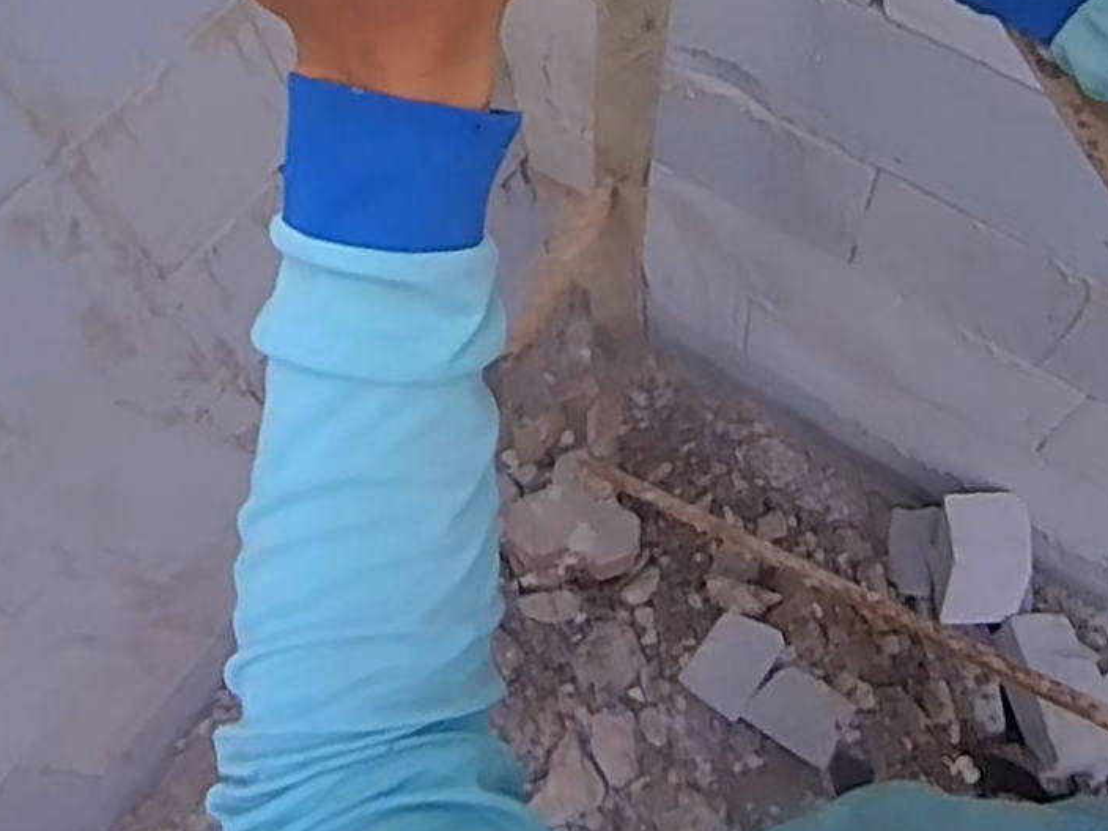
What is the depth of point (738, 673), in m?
1.513
